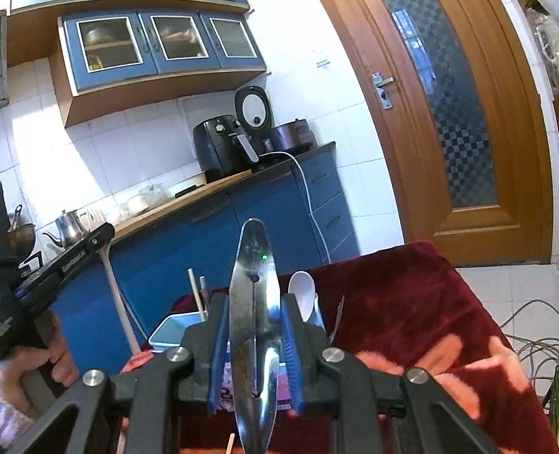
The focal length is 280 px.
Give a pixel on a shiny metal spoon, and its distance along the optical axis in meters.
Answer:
[254, 307], 0.118 meters

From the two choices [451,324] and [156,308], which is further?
[156,308]

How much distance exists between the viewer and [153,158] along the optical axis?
4.096ft

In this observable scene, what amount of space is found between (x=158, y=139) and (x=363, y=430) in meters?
1.455

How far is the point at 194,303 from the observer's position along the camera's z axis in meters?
0.590

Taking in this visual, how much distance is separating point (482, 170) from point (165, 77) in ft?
4.788

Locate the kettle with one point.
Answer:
[70,226]

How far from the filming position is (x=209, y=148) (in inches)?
46.91

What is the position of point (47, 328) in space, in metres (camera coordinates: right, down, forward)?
(-0.177, 0.079, 0.153)

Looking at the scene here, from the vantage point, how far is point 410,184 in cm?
127.9

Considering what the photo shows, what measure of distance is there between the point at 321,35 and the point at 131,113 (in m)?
1.040

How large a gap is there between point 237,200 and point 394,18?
3.622 feet

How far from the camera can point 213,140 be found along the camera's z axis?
1.157 m

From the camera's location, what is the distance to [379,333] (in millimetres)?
329

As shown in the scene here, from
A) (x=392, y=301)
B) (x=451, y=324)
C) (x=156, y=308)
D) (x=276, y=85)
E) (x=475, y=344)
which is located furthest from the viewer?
(x=276, y=85)

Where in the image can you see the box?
(178, 325)

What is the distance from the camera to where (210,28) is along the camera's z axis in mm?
1167

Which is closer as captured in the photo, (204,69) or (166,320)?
(166,320)

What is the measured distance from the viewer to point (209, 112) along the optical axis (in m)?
1.506

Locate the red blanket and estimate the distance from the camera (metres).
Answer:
[413,302], 0.356 metres

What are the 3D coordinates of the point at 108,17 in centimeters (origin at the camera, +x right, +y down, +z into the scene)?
(-68.4, -89.2, 77.1)

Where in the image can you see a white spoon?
(303, 291)
